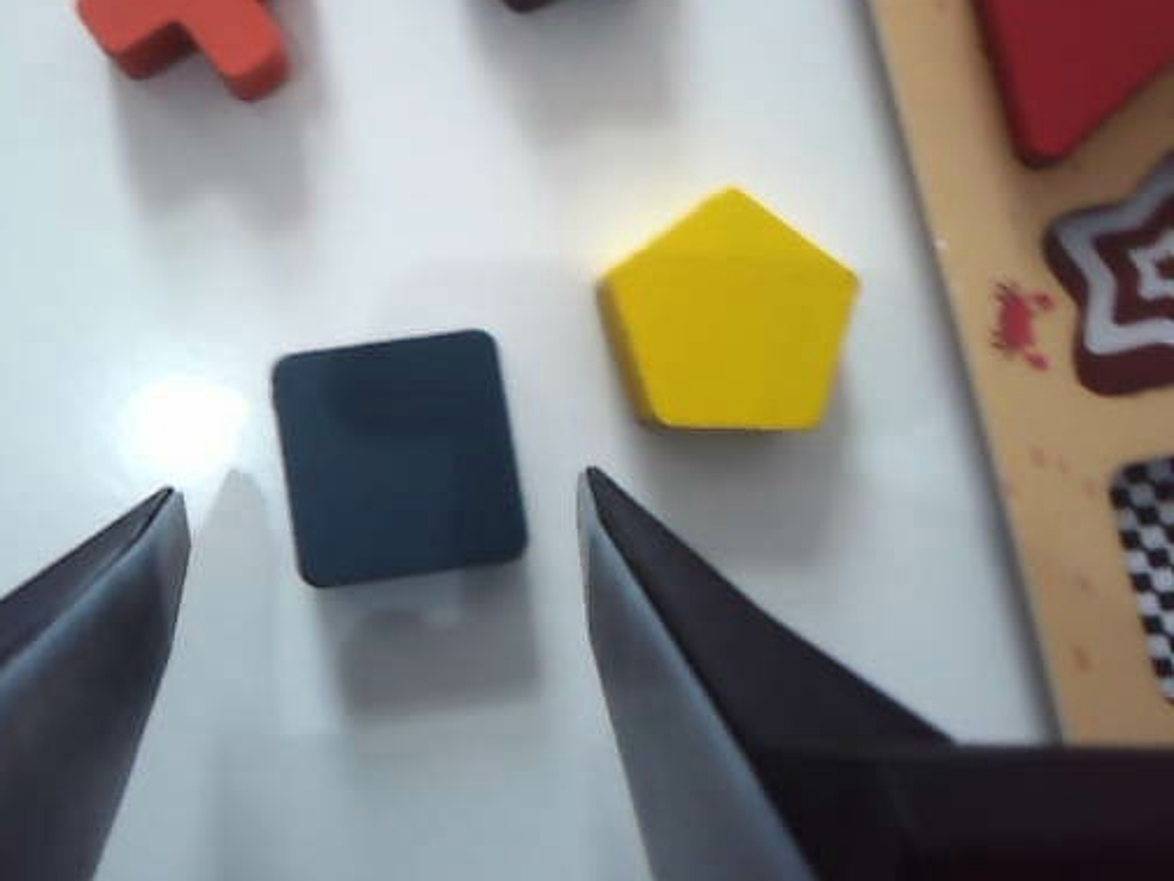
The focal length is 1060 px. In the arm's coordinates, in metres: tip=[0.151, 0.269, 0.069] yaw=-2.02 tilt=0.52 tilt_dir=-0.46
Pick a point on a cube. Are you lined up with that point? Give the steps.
Cube: at (399, 455)
Going straight down, the gripper lands at: (378, 504)
Error right in the picture ≈ 0.002 m
Error up in the picture ≈ 0.007 m
Picture right, in the arm's axes = (cos(yaw), sin(yaw)) = (cos(-2.02), sin(-2.02)) = (-0.434, -0.901)
Picture up, in the arm's axes = (-sin(yaw), cos(yaw)) = (0.901, -0.434)
Move = error right × picture right + error up × picture up = 0.002 × (-0.434, -0.901) + 0.007 × (0.901, -0.434) = (0.005, -0.005) m
New position = tip + move = (0.151, 0.269) + (0.005, -0.005) = (0.156, 0.264) m
Length of the move = √(0.005² + (-0.005)²) = 0.007 m
Lined up (within 0.02 m)? 0.007 < 0.02, so yes
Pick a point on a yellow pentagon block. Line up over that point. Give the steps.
Yellow pentagon block: at (725, 313)
Going straight down, the gripper lands at: (378, 504)
Error right in the picture ≈ 0.046 m
Error up in the picture ≈ 0.030 m
Picture right, in the arm's axes = (cos(yaw), sin(yaw)) = (cos(-2.02), sin(-2.02)) = (-0.434, -0.901)
Picture up, in the arm's axes = (-sin(yaw), cos(yaw)) = (0.901, -0.434)
Move = error right × picture right + error up × picture up = 0.046 × (-0.434, -0.901) + 0.030 × (0.901, -0.434) = (0.007, -0.054) m
New position = tip + move = (0.151, 0.269) + (0.007, -0.054) = (0.158, 0.215) m
Length of the move = √(0.007² + (-0.054)²) = 0.054 m
Lined up before the move (within 0.02 m)? 0.054 ≥ 0.02, so no
